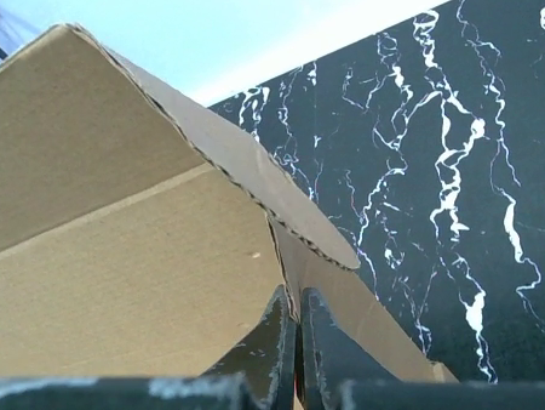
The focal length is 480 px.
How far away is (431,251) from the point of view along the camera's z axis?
0.350 metres

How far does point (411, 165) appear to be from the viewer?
405 millimetres

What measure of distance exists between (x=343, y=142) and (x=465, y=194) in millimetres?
142

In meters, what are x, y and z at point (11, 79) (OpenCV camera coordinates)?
(-0.067, -0.032, 0.127)

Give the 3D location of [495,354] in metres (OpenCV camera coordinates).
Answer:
(0.142, 0.095, 0.286)

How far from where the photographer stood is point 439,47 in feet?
1.527

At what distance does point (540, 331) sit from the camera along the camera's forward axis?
0.279m

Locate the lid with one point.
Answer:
(69, 184)

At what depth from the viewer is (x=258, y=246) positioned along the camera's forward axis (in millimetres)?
177

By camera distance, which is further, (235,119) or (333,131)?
(235,119)

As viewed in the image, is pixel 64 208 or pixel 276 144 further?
pixel 276 144

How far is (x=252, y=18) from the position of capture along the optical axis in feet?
1.858

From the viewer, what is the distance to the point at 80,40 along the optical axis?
117 mm

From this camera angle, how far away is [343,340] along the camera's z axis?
0.098 m

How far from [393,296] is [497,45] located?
255 millimetres

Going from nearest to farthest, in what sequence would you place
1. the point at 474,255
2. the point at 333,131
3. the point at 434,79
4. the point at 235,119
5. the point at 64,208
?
the point at 64,208 → the point at 474,255 → the point at 434,79 → the point at 333,131 → the point at 235,119

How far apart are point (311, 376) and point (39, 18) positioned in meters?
0.623

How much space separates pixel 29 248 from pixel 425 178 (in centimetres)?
29.9
